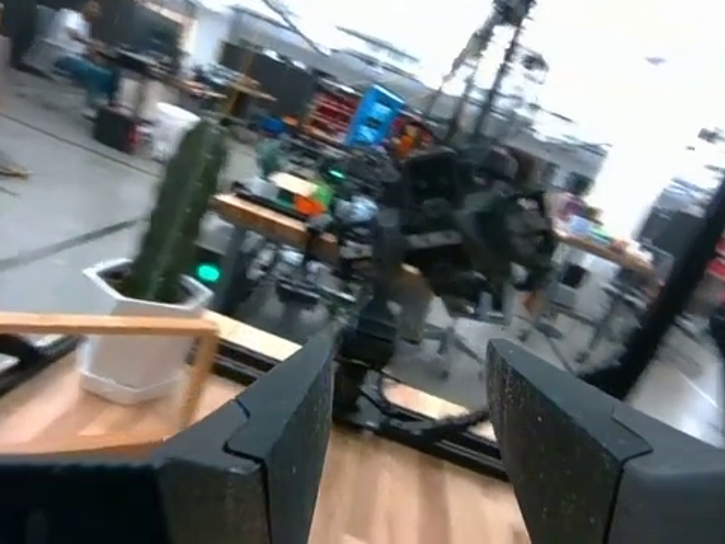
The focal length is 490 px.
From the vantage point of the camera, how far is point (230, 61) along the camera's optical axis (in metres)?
5.17

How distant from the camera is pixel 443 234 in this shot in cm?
43.1

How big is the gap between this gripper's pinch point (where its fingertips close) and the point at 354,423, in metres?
0.65

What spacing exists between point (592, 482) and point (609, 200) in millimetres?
5540

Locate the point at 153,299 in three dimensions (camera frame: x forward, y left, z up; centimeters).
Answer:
(58.8, 25.0, -3.4)

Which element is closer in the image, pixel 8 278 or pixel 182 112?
pixel 8 278

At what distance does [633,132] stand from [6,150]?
18.874 feet

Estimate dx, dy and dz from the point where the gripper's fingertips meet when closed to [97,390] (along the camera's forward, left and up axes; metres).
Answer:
(0.495, 0.339, -0.126)

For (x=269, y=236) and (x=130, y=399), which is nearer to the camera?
(x=130, y=399)

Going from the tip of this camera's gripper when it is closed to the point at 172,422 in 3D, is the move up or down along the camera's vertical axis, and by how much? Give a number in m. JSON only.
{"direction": "down", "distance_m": 0.168}

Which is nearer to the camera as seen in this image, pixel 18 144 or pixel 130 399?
pixel 130 399

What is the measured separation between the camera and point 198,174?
0.57m

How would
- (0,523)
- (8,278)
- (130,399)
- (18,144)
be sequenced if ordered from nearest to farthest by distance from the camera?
(0,523) → (130,399) → (8,278) → (18,144)

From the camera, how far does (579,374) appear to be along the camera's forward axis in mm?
699

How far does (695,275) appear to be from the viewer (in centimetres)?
63.5

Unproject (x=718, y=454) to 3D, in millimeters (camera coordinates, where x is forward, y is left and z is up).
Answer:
(59, -44, -23)

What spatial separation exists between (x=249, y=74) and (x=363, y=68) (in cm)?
118.3

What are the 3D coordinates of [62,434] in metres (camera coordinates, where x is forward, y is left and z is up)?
(0.530, 0.325, -0.176)

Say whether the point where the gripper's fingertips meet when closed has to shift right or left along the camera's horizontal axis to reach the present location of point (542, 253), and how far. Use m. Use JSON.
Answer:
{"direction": "right", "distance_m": 0.140}

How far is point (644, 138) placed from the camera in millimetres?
4755

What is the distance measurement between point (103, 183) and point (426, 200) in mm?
4570

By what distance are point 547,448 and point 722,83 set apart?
227.74 inches

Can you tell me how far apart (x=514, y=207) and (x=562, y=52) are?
5.12m

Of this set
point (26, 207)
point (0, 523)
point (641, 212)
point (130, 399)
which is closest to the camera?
point (0, 523)

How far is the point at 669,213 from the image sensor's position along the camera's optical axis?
488.4 cm

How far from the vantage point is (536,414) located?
0.08 m

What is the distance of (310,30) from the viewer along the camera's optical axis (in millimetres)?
5039
